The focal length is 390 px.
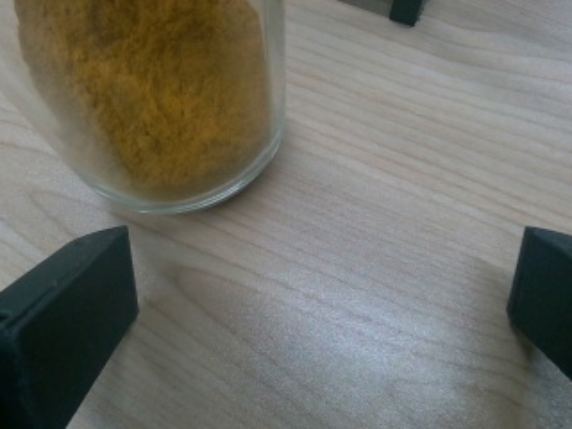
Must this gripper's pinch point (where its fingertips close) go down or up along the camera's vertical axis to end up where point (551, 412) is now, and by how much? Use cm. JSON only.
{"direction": "down", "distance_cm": 2.1}

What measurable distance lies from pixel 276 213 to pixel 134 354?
0.104 feet

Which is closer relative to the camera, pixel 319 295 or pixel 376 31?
pixel 319 295

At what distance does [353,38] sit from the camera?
9.3cm

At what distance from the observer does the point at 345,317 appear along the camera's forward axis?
0.197 ft

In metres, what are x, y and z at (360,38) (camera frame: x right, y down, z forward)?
(0.018, -0.042, 0.093)

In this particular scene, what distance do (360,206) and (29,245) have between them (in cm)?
5.8

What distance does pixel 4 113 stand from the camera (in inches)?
3.27

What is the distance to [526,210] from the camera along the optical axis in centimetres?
7.0

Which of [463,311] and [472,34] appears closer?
[463,311]

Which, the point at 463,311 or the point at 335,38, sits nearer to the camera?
the point at 463,311

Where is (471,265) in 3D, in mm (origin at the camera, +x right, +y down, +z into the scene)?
(31, 8, 64)

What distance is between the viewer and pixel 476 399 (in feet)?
0.178

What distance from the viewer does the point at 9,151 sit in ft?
0.255

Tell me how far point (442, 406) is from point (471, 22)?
0.297 ft

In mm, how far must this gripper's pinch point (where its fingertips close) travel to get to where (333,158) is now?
41

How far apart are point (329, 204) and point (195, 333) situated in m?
0.031

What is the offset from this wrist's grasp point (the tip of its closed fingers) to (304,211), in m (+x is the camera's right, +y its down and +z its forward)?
(-0.006, -0.007, -0.043)

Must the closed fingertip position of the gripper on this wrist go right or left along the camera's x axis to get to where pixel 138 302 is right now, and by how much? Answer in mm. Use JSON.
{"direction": "left", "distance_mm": 33}

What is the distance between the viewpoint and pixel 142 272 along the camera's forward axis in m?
0.064

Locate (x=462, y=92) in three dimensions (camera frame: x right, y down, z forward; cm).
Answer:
(3.9, -2.7, 8.5)

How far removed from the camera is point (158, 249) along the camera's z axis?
0.218 feet

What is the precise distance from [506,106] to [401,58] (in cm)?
2.5

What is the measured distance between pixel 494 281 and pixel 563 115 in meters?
0.044

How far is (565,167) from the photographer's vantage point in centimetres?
7.4
